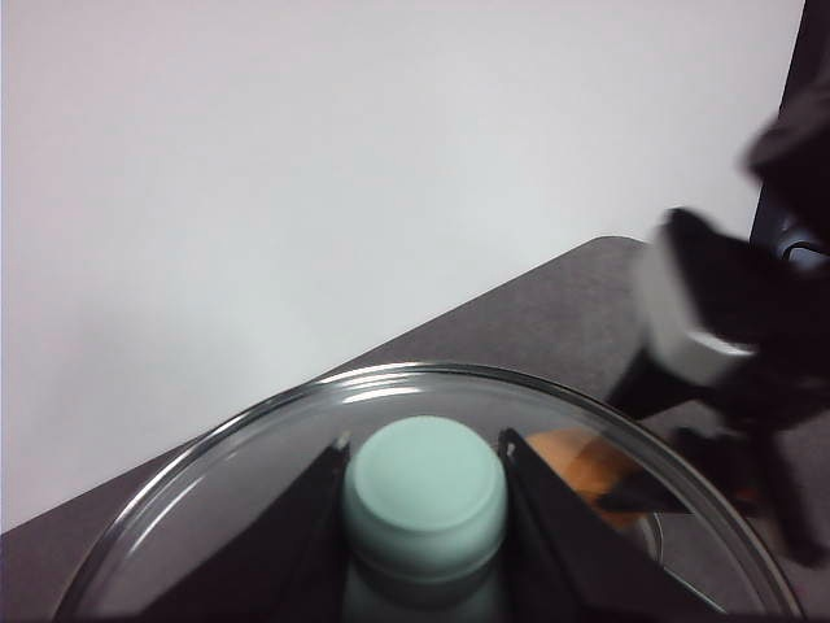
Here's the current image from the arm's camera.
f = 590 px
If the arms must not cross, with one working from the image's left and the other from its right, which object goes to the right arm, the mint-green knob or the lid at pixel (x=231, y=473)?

the mint-green knob

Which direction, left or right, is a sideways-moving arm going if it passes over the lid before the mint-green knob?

right

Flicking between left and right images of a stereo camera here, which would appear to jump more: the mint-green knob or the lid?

the mint-green knob

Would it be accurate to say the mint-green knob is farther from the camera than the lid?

no

